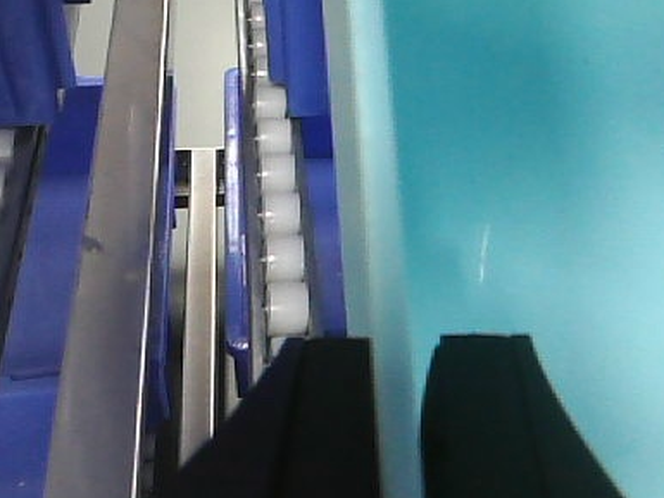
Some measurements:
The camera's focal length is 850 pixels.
In this photo, of the point at (347, 35) and the point at (661, 4), the more distant one is the point at (661, 4).
The camera sees the bin @ (637, 116) at a depth of 0.207 m.
The camera sees the point at (599, 188) at a depth of 0.210 m.
The direct distance between the point at (661, 4) and the point at (347, 35) works out to 0.120 m.
Measured point to point, the bin @ (637, 116) and the point at (382, 190) are 0.113 m apart.
The point at (7, 211) appears at a camera distance of 0.549 m.
A string stretched from the point at (7, 211) to the point at (33, 45) would measure 0.104 m.
The point at (382, 190) lies at roughly 0.121 m from the camera.
